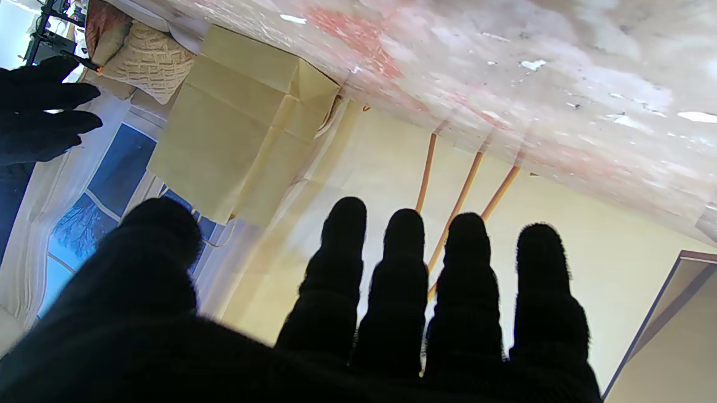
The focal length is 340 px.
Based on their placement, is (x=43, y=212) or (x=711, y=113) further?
(x=43, y=212)

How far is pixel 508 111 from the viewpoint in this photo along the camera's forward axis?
0.252 meters

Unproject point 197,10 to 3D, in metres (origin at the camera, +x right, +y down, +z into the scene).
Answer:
(-0.231, -0.274, 0.488)

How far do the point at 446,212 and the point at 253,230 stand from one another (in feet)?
1.363

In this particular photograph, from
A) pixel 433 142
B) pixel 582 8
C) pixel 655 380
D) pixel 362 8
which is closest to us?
pixel 582 8

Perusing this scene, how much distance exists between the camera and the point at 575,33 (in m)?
0.120

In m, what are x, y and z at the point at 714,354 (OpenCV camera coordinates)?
(0.428, 0.185, 0.379)

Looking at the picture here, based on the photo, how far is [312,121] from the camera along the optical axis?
563 mm

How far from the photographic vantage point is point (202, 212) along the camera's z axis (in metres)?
0.513

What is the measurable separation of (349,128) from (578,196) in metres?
0.461

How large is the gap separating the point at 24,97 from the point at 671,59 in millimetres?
429

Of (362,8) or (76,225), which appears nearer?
(362,8)

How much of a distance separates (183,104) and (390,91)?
1.185ft

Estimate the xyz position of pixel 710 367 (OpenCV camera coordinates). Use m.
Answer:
(0.425, 0.202, 0.381)

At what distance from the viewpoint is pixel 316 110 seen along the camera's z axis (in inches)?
22.05

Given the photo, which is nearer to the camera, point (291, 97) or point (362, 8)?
point (362, 8)

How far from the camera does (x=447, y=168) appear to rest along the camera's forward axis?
60.6cm

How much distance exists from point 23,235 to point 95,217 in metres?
0.261

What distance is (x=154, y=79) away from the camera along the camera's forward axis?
0.936 metres

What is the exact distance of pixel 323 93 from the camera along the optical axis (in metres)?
0.545

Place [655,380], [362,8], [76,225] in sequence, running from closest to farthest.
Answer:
[362,8] < [655,380] < [76,225]

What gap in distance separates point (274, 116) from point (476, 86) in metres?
0.330

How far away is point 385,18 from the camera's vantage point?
0.192 metres
